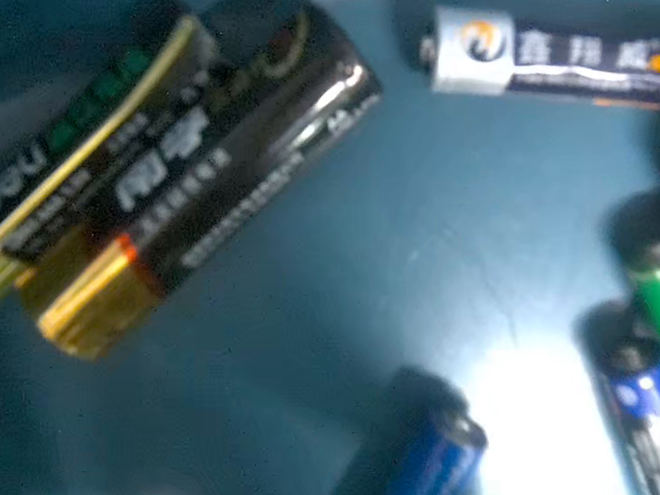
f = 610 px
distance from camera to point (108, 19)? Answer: about 0.080 meters
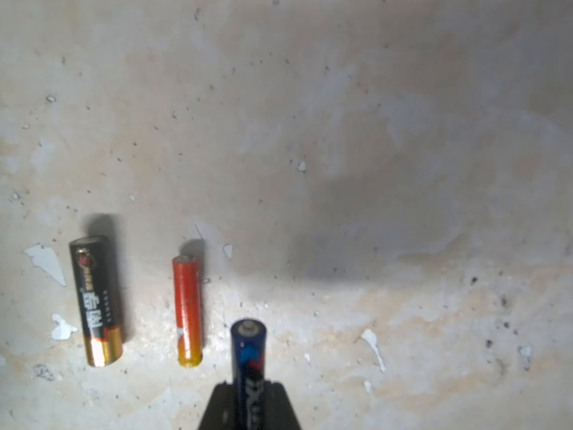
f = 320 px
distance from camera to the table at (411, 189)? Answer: about 0.135 meters
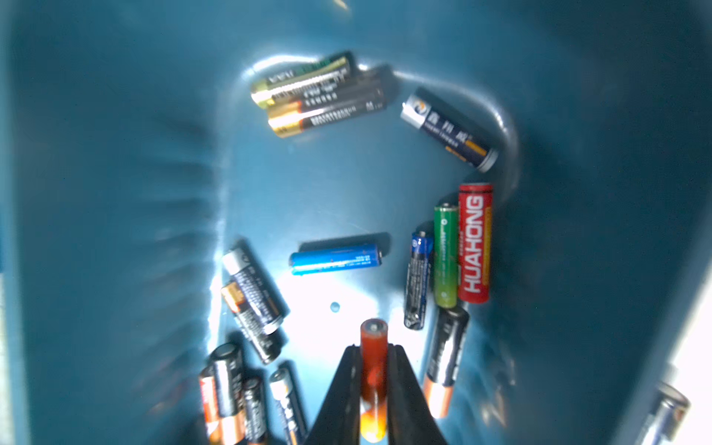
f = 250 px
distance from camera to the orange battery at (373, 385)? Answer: about 0.085 meters
